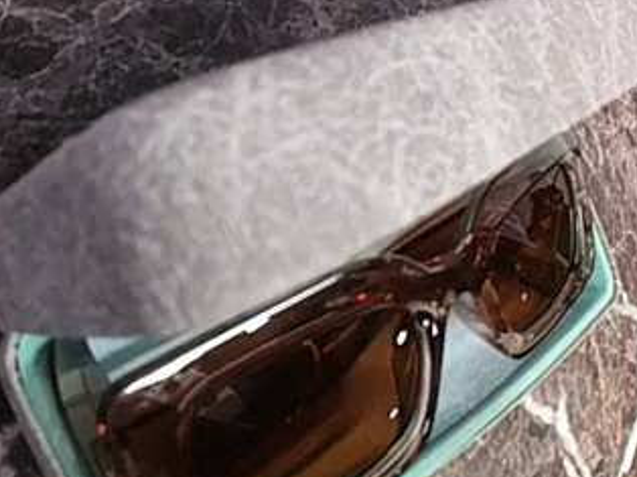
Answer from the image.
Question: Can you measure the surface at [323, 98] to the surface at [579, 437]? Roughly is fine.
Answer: Approximately 18 cm.

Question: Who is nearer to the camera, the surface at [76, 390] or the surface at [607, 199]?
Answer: The surface at [76, 390].

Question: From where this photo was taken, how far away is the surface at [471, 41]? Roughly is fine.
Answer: Approximately 7 cm.

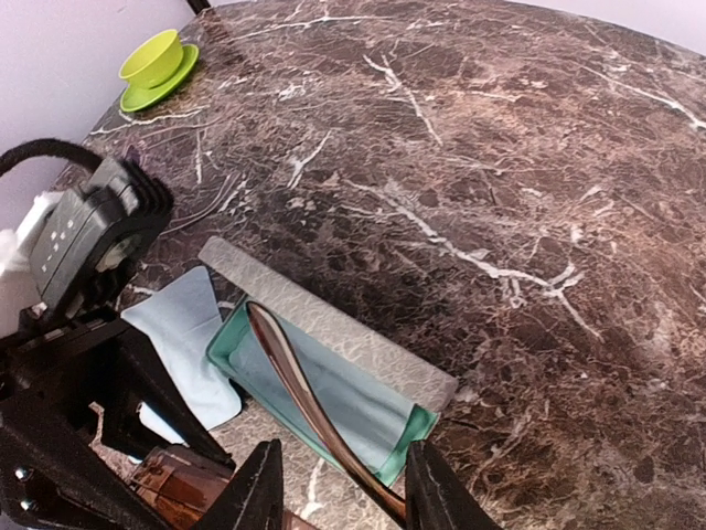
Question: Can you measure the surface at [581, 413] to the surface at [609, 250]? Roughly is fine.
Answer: Approximately 12 cm.

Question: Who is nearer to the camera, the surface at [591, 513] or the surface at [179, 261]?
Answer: The surface at [591, 513].

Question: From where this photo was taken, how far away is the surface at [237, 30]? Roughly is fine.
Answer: Approximately 51 cm.

